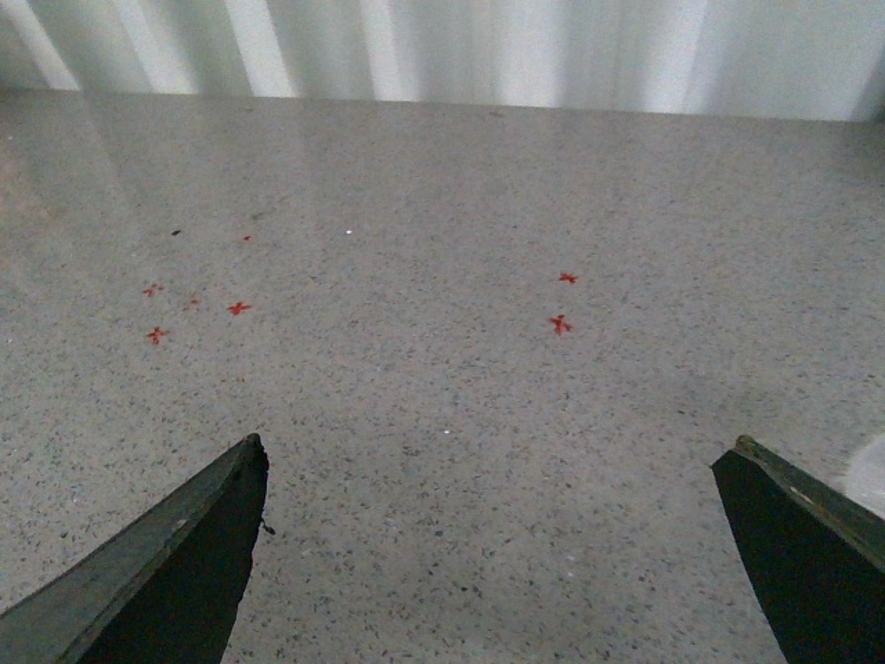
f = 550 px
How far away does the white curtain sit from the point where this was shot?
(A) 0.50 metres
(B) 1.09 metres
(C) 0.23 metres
(A) 0.50 metres

